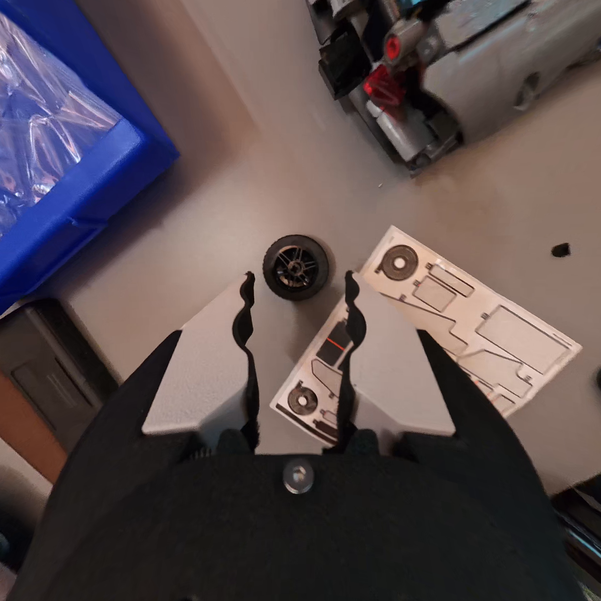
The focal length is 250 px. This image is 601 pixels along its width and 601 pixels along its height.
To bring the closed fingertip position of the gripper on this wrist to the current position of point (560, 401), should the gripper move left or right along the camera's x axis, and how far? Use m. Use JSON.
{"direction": "right", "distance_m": 0.183}

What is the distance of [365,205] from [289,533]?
0.528ft

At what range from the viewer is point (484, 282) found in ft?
0.54

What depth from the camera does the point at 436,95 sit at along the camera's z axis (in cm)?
6.7

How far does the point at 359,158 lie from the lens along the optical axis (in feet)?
0.51

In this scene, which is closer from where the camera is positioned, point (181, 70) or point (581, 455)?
point (181, 70)

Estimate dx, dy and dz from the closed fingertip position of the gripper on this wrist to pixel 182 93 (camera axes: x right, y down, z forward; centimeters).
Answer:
(-7.3, -11.2, 0.4)

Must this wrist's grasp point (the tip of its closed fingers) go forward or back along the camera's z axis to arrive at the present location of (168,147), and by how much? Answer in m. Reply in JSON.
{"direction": "back", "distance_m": 0.021}

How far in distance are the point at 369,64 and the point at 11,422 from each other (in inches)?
13.35

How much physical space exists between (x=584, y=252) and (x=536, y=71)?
0.14 m

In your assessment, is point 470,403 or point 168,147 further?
point 168,147

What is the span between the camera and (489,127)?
0.259 feet

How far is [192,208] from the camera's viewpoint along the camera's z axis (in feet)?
0.56

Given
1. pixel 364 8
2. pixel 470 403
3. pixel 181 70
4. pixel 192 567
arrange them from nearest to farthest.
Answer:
pixel 192 567
pixel 470 403
pixel 364 8
pixel 181 70

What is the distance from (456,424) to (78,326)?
0.26m

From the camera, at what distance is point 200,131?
16.0 cm

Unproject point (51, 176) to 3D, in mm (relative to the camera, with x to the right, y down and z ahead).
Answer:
(-163, -81, 166)

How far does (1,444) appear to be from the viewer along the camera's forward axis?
0.19 m

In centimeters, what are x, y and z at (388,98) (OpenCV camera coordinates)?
(3.4, -7.8, 9.7)

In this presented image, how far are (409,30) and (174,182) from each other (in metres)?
0.15

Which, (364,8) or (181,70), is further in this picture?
(181,70)

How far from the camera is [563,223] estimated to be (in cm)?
15.2

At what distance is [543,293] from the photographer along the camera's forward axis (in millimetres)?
163

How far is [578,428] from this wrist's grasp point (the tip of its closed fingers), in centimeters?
22.9

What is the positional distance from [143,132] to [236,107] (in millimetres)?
68

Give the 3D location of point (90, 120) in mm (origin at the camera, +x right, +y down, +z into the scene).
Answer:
(-123, -106, 148)

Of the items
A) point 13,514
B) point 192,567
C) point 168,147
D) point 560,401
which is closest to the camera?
point 192,567
